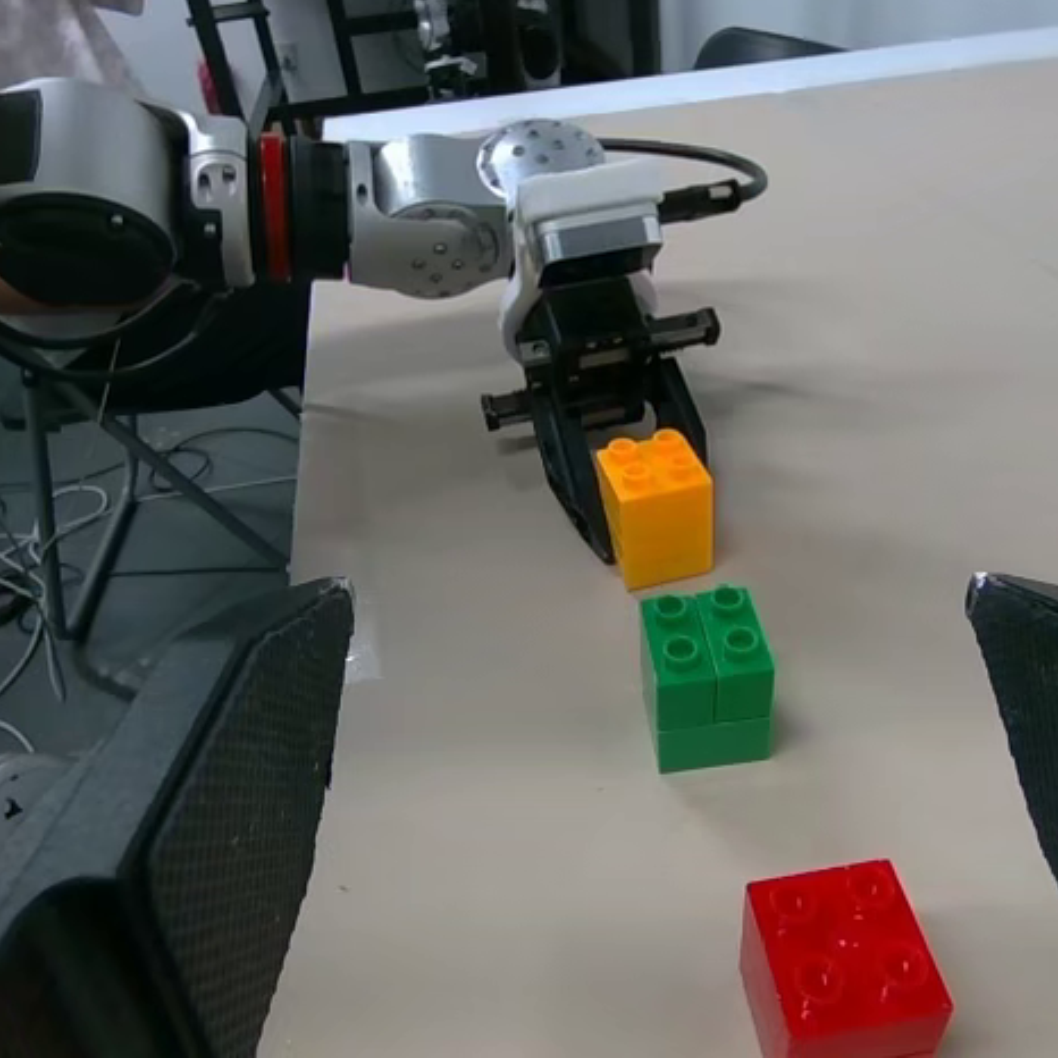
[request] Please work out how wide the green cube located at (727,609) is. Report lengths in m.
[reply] about 0.014 metres
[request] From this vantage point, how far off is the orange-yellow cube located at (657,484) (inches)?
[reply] about 11.0 inches
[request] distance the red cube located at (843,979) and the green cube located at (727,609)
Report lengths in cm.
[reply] about 9.4 centimetres
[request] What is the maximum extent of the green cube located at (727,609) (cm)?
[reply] about 3.5 centimetres
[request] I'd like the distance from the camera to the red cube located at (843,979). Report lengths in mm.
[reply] about 161 millimetres
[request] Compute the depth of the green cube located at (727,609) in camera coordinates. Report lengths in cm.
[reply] about 23.4 centimetres
